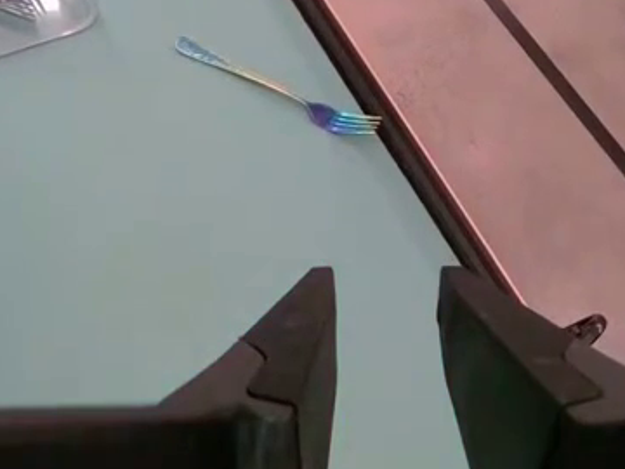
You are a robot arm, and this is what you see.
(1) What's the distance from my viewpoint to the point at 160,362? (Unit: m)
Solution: 0.41 metres
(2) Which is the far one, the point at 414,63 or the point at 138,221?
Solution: the point at 414,63
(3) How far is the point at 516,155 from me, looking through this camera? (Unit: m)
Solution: 1.64 metres
